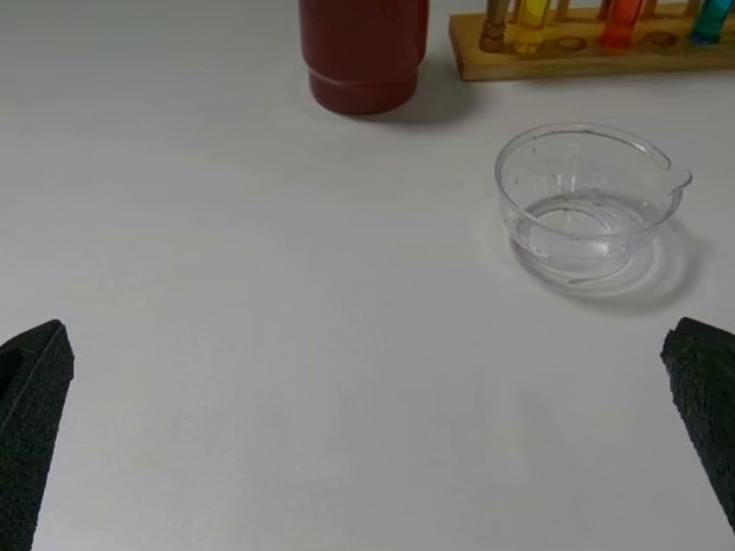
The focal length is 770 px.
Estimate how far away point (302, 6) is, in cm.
44.5
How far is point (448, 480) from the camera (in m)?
0.32
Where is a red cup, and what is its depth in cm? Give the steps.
Pixel: (365, 12)
Opposite edges: (301, 30), (426, 30)
Size in the image = 426 - 301 = 125 px
Real size: about 7.4 cm
Distance = focal length * real size / size in the image = 770 * 7.4 / 125 = 45.6 cm
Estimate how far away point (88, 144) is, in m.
0.47
